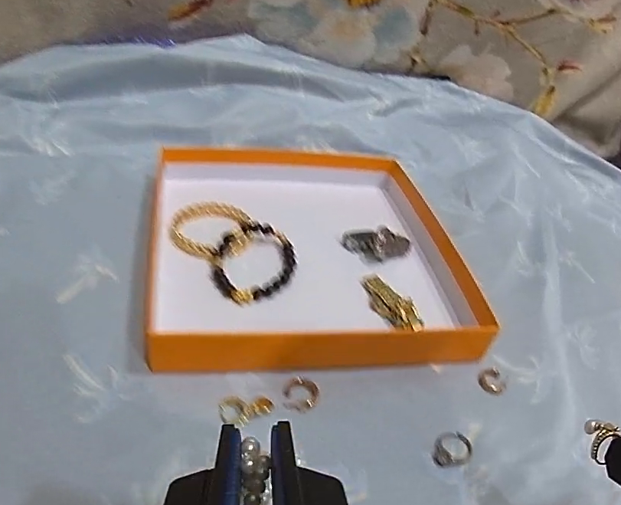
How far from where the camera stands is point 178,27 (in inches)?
19.41

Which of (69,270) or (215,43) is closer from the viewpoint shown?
(69,270)

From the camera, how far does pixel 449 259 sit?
0.33 m

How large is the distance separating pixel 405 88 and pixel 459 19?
0.14 m

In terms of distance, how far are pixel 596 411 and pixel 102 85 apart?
1.736 ft

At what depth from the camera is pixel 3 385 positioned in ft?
0.67

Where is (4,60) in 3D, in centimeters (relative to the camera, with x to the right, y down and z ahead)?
(-34.8, -24.1, 43.9)

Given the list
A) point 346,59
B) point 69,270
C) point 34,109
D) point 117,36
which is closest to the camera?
point 69,270

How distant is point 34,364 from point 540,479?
11.51 inches

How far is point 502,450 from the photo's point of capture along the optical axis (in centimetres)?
23.5

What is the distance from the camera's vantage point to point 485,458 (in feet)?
0.75

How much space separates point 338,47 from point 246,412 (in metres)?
0.48

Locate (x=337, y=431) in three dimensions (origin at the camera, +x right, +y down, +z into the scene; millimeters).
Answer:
(15, 90, 228)

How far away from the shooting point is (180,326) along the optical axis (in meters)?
0.26

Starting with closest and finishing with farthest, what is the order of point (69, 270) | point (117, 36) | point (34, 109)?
point (69, 270), point (34, 109), point (117, 36)

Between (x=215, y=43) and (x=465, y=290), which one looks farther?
(x=215, y=43)

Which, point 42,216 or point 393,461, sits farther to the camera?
point 42,216

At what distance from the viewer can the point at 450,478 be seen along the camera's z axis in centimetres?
21.6

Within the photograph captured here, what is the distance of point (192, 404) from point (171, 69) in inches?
14.05

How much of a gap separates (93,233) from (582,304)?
408 mm

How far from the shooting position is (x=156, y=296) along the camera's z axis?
27.8 cm

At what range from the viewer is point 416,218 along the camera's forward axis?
0.38m

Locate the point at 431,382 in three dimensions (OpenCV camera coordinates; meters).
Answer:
(0.073, 0.075, 0.267)
